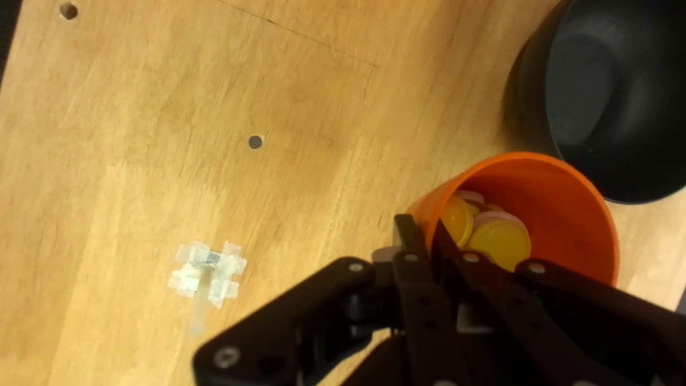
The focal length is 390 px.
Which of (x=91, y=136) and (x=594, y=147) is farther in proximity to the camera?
(x=594, y=147)

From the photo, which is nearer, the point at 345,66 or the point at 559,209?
the point at 559,209

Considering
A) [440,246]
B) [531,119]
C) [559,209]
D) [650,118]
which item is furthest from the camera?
[650,118]

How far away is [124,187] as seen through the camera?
262 millimetres

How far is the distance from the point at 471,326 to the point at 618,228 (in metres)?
0.341

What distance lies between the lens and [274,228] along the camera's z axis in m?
0.291

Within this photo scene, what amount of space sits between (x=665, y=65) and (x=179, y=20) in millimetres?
367

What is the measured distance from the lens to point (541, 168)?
0.540 feet

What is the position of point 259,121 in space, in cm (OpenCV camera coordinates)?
(-5.9, -5.2, 27.5)

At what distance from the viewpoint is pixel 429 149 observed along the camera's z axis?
0.310 metres

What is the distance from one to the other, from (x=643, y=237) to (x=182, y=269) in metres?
0.413

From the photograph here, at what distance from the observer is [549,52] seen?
0.820 ft

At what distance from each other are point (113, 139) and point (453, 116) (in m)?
0.243

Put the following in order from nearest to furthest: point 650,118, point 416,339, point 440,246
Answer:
point 416,339 → point 440,246 → point 650,118

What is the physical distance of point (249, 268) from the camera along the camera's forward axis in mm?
292

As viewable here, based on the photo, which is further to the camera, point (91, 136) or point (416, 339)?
point (91, 136)

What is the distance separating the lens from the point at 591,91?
1.083 feet

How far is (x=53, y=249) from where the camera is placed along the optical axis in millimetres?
259

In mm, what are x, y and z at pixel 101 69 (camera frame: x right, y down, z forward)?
(-152, -79, 247)

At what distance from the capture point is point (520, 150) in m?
0.330

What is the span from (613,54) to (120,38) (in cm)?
36.8

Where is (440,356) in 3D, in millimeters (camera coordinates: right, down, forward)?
(19, 31, 77)

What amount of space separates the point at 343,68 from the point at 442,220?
0.151 m
